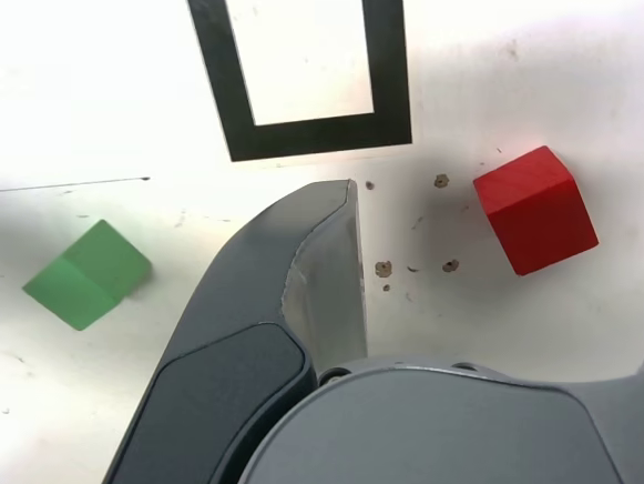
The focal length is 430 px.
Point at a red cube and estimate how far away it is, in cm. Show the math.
Location: (534, 224)
Edge pixels: (512, 161), (561, 260)
Apparent size = √((561 − 512)² + (260 − 161)²) = 110 px
True size ≈ 5.3 cm
Distance = focal length × true size / apparent size = 430 × 5.3 / 110 = 20.7 cm
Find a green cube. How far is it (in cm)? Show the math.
Location: (88, 273)
Edge pixels: (65, 250), (113, 307)
Apparent size = √((113 − 65)² + (307 − 250)²) = 75 px
True size ≈ 3.9 cm
Distance = focal length × true size / apparent size = 430 × 3.9 / 75 = 22.4 cm
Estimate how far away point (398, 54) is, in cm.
20.2
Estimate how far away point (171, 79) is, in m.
0.215
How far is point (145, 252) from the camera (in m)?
0.270
